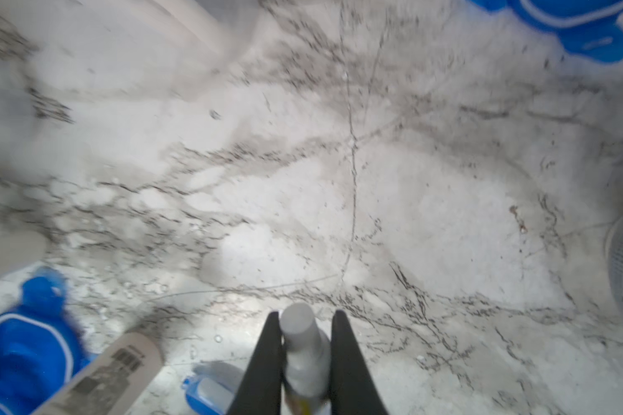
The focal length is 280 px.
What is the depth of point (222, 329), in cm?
21.1
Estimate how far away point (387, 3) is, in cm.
18.8
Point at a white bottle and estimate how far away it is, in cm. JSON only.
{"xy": [307, 349], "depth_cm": 7.1}
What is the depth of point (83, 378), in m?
0.17
